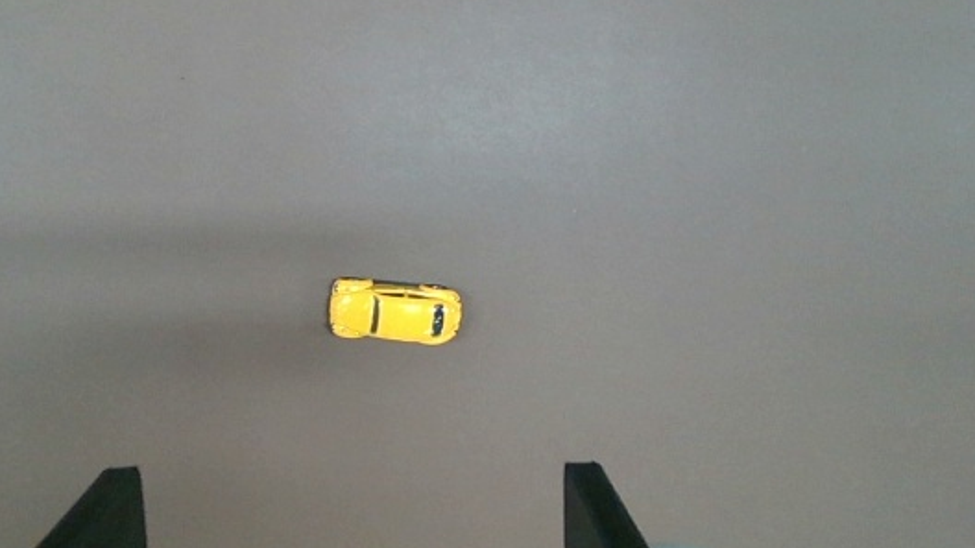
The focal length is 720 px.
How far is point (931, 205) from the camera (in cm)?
59.6
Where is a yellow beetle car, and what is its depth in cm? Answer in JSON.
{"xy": [394, 312], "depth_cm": 56.9}
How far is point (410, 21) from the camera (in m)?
0.576
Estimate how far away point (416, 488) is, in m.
0.611
